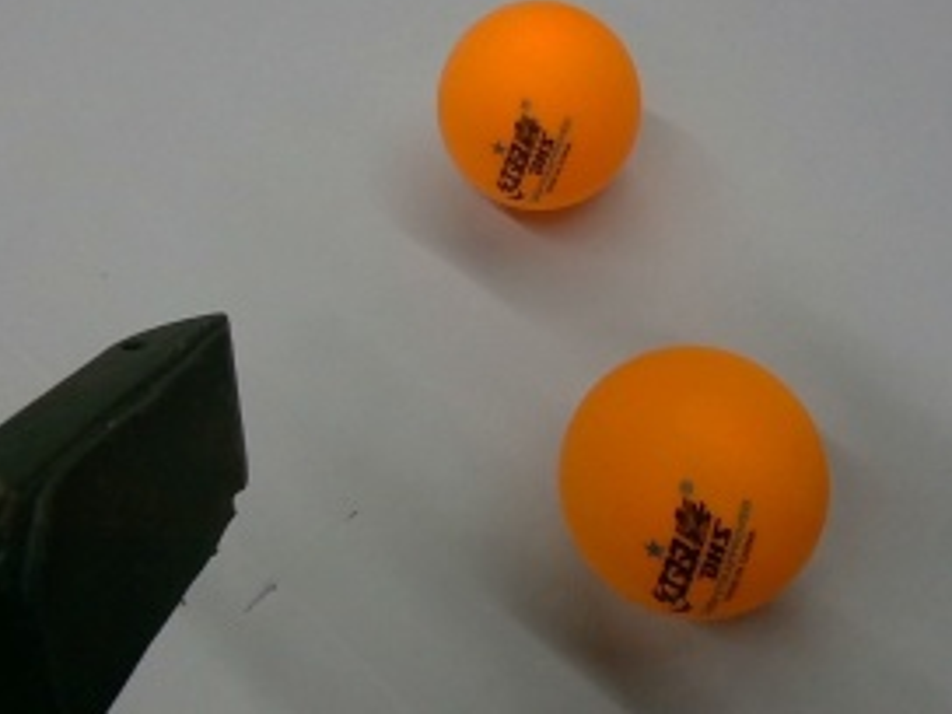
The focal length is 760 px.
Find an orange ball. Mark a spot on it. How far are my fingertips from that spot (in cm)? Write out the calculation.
Where the fingertips would meet: at (604, 337), depth ≈ 11.2 cm
Orange ball: at (537, 82), depth ≈ 13.2 cm
Ahead = object depth - fingertip depth = 13.2 - 11.2 = 2.0 cm
Right of the fingertips ≈ -1.0 cm
Down from the fingertips ≈ -4.3 cm
Straight-line distance = √(ahead² + right² + down²) = √(2.0² + (-1.0)² + (-4.3)²) = 4.8 cm
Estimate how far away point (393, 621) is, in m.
0.126
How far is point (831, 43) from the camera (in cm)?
18.8
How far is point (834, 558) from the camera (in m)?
0.131
